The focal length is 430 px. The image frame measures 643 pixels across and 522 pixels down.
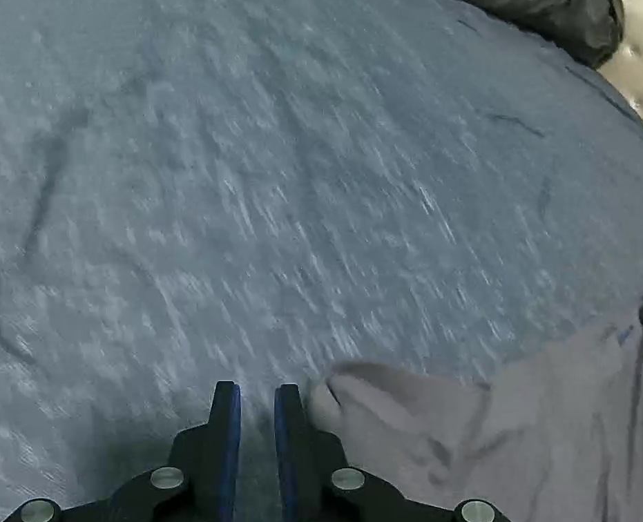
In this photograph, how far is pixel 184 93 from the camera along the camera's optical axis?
25.1 cm

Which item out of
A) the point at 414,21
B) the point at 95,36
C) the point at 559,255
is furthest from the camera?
the point at 414,21

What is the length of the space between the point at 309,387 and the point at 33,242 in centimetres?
14.0

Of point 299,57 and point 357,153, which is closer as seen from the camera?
point 357,153

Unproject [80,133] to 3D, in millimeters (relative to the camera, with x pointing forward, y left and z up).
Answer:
(199, 131, 73)

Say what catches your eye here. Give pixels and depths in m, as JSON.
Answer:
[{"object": "bed", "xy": [47, 157], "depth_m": 0.183}, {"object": "grey garment", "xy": [496, 433], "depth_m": 0.201}]

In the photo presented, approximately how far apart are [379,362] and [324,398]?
0.137 ft

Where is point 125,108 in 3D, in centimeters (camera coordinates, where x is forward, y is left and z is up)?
(22.3, 11.5, 9.5)

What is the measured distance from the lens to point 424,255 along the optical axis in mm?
254

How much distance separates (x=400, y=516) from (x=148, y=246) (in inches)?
6.24

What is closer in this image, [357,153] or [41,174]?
[41,174]

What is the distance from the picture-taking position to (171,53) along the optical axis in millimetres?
274

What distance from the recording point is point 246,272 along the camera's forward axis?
0.195m

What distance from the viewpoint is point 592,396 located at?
0.855 feet

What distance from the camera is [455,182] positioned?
1.044ft

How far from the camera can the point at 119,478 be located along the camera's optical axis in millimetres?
125

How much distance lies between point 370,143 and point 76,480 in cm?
27.5

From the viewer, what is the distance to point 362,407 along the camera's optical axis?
6.70 inches
